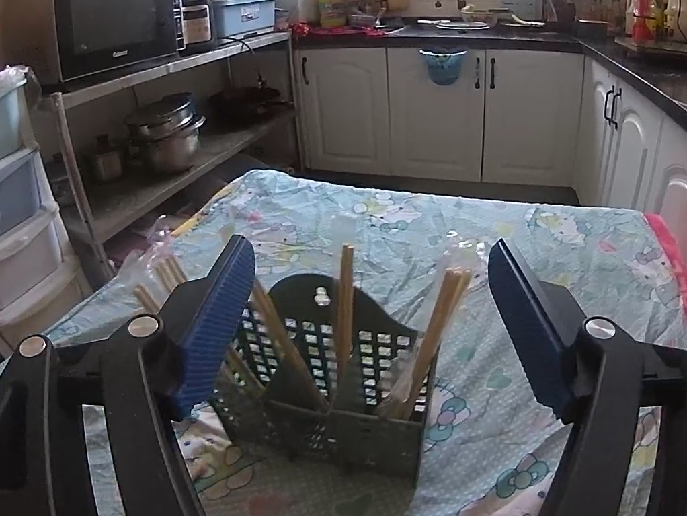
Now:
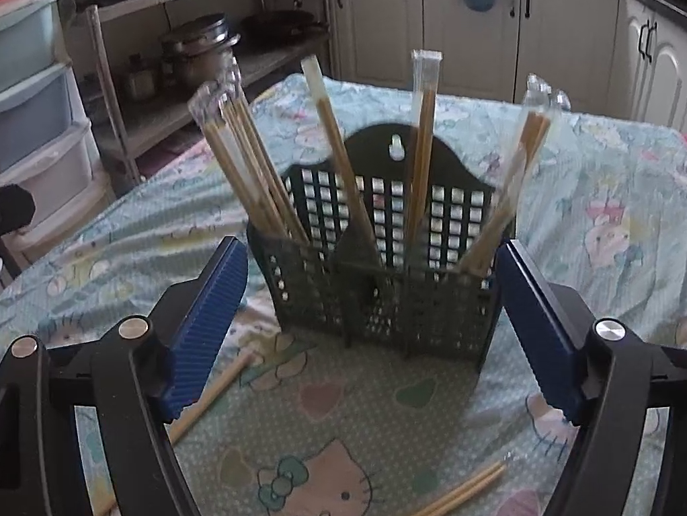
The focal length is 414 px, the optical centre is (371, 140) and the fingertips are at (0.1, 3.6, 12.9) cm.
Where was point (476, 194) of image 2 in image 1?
[401, 337]
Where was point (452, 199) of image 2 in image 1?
[379, 341]
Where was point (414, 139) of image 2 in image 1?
[337, 290]
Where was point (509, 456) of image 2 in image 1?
out of view
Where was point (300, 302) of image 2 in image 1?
[246, 422]
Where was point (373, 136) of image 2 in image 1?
[298, 285]
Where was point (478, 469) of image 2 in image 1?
out of view
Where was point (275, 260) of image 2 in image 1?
[218, 392]
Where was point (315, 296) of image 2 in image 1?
[260, 416]
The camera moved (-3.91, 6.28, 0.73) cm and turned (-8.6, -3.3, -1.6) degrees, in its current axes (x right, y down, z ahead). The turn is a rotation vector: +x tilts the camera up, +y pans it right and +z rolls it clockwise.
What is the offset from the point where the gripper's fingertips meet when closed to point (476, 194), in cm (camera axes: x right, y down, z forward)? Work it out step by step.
In image 1: (401, 337)
Lens distortion: too large to triangulate
Depth ≈ 28.7 cm
Right of the camera ≈ 7.5 cm
Down from the camera ≈ 3.8 cm
Offset = (right, down, depth) − fingertips = (7.5, 3.8, 28.7) − (0.1, 3.6, 12.9) = (7.4, 0.2, 15.8) cm
Between the fingers? no
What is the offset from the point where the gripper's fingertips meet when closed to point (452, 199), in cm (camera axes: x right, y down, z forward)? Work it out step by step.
In image 1: (379, 341)
Lens distortion: too large to triangulate
Depth ≈ 29.2 cm
Right of the camera = (x − centre x) × depth / focal length = (452 − 371) × 29.2 / 414 = 5.7 cm
Down from the camera = (y − centre y) × depth / focal length = (199 − 140) × 29.2 / 414 = 4.2 cm
Offset = (right, down, depth) − fingertips = (5.7, 4.2, 29.2) − (0.1, 3.6, 12.9) = (5.6, 0.6, 16.3) cm
Between the fingers? no
